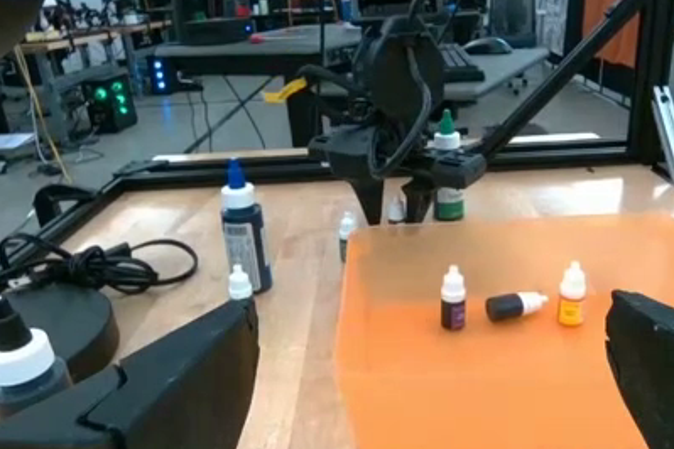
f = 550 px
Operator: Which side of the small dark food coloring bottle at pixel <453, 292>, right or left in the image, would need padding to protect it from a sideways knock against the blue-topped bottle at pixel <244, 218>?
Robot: left
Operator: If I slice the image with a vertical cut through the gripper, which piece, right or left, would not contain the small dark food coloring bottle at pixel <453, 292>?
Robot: left
